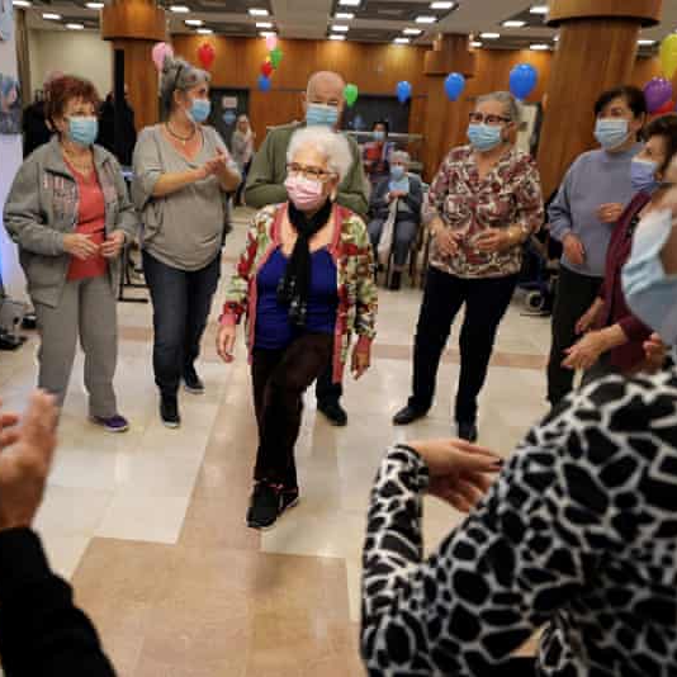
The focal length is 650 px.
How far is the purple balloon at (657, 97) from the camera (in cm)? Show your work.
Opposite edges: (657, 76), (657, 113)
True size ≈ 25.9 cm
Size in pixels = 113 − 76 = 37 px
Depth = focal length × true size / size in pixels = 650 × 25.9 / 37 = 455.0 cm
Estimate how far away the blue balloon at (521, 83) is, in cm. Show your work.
Opposite edges: (522, 63), (522, 99)
True size ≈ 30.7 cm
Size in pixels = 99 − 63 = 36 px
Depth = focal length × true size / size in pixels = 650 × 30.7 / 36 = 554.3 cm
